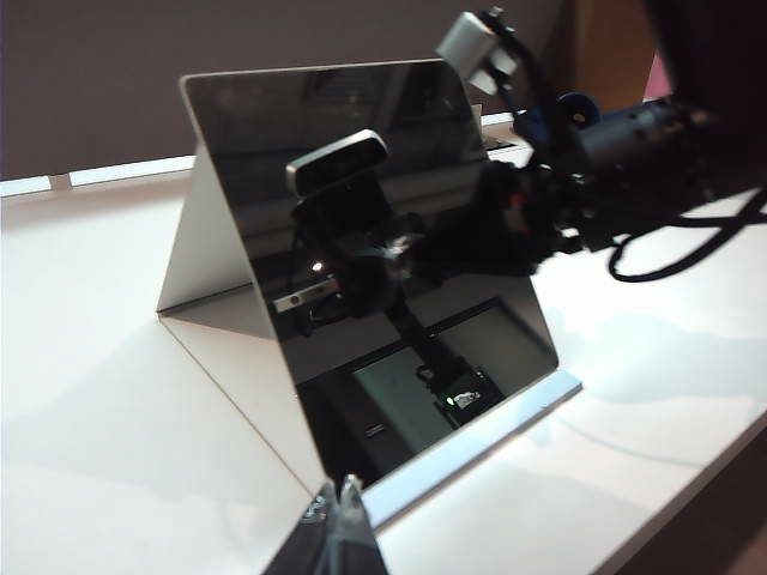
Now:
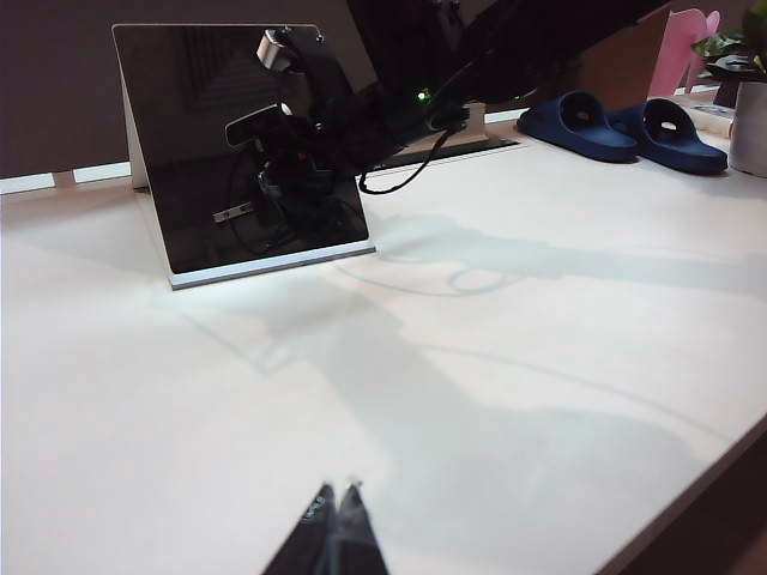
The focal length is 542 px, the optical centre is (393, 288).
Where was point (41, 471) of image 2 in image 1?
[37, 475]
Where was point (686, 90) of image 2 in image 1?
hidden
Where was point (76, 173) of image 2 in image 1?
[73, 175]
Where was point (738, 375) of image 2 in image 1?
[733, 377]
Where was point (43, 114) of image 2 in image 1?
[40, 116]
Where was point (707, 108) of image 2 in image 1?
hidden
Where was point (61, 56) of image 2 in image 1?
[58, 59]
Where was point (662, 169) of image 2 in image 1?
hidden
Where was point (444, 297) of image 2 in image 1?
hidden
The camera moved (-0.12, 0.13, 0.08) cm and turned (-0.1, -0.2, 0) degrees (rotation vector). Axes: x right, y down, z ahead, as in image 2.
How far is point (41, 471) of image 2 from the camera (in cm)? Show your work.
Match in image 1: (37, 475)
Lens distortion: small
With the camera's turn undone = (37, 475) rotated by (0.1, 0.2, 0) degrees = (40, 474)
Parallax in y = 474 − 471 = 3 px, too small to triangulate
Estimated depth ≈ 29.0 cm
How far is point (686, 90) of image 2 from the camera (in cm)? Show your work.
Match in image 1: hidden, so can't triangulate
Estimated depth ≈ 134.9 cm
